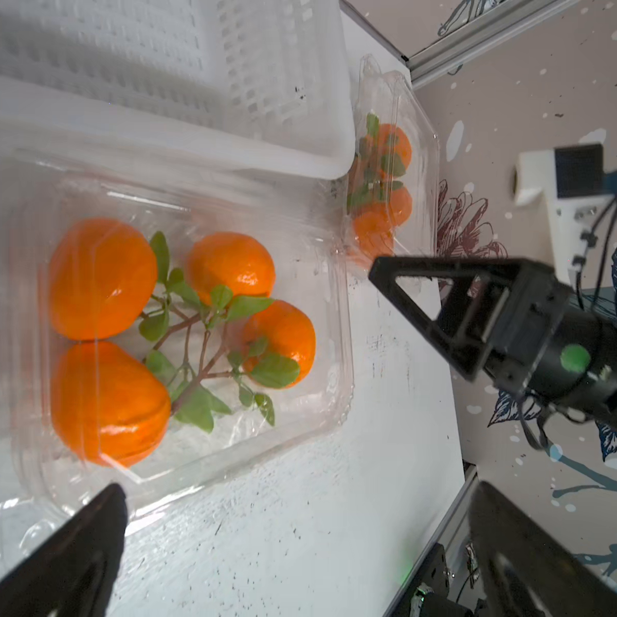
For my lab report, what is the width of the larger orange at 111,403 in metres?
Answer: 0.060 m
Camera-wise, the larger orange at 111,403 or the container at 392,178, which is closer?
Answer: the larger orange
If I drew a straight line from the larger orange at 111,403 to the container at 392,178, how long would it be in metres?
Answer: 0.362 m
